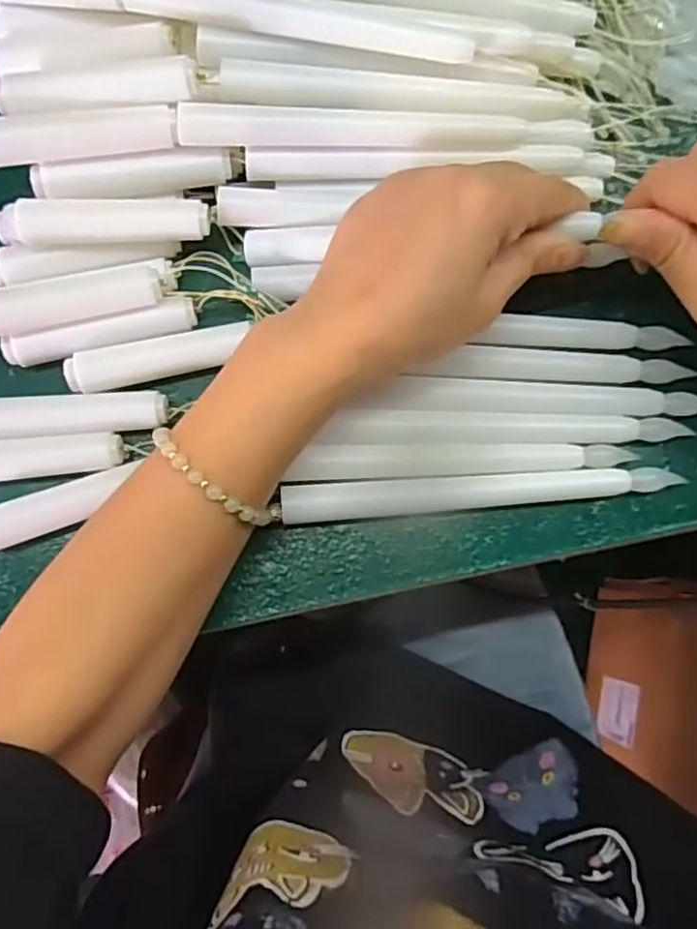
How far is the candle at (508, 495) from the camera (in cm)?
29.7
